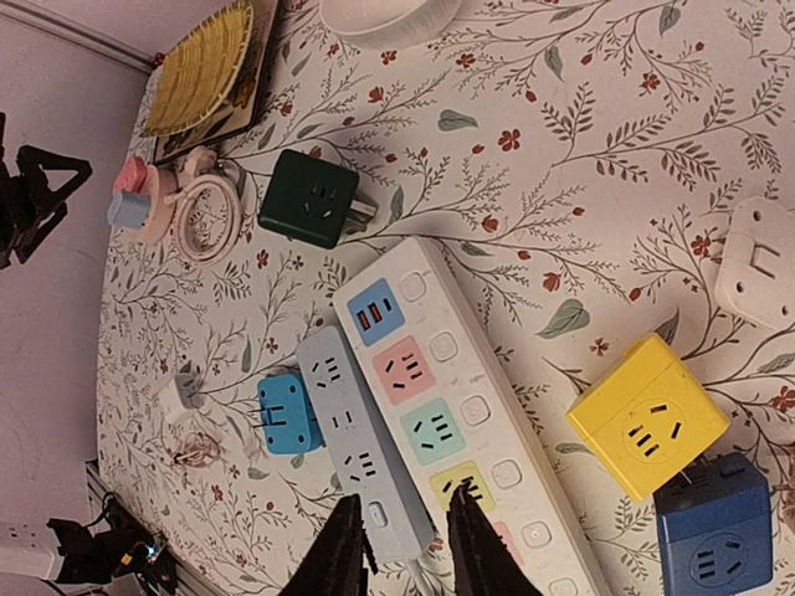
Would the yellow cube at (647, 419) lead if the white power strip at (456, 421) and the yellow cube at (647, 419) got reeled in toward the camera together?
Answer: yes
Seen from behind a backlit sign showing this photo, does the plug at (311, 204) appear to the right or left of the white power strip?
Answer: right
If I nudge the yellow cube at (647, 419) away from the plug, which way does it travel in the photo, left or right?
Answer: right
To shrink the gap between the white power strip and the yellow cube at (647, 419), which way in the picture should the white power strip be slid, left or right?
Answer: right
